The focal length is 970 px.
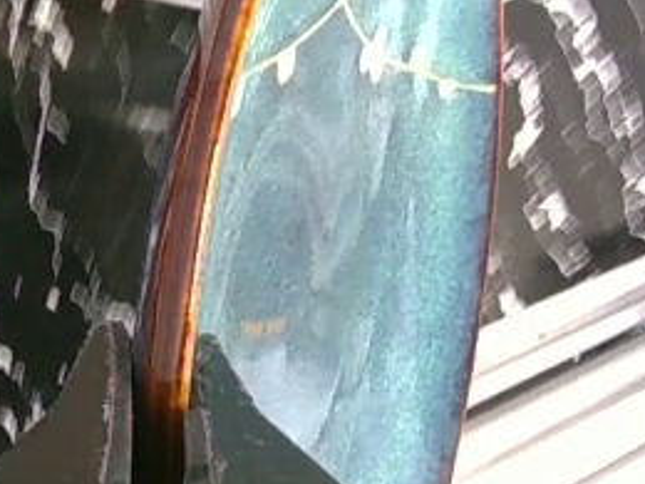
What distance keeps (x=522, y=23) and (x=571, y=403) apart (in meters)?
0.19

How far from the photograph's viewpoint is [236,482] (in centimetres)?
8.6

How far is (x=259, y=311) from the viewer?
7.16 inches

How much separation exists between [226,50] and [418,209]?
150 mm

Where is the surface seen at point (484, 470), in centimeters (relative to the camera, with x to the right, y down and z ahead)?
(7.4, 10.6, 46.8)

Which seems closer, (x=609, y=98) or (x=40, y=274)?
(x=40, y=274)

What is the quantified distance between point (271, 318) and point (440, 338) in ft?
0.33

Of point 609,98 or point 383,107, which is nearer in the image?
point 383,107

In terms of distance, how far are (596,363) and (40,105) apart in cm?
30.1

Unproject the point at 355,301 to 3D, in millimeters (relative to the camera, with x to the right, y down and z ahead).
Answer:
(7, 14, 235)

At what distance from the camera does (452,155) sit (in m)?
0.28

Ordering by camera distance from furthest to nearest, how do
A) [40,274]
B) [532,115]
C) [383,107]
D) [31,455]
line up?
1. [532,115]
2. [40,274]
3. [383,107]
4. [31,455]

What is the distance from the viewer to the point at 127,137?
1.322ft

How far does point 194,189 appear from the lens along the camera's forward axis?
0.12 meters

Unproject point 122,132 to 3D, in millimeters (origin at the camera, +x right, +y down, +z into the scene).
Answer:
(-85, -46, 402)

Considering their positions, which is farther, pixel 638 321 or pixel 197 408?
pixel 638 321

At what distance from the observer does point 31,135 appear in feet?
1.26

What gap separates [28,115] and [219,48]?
0.938 feet

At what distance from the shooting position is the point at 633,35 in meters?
0.55

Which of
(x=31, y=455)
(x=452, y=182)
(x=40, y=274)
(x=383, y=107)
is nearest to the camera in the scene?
(x=31, y=455)

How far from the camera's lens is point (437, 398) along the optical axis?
11.01 inches

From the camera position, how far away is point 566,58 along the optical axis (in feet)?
1.72

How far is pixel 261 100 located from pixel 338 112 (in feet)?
0.15
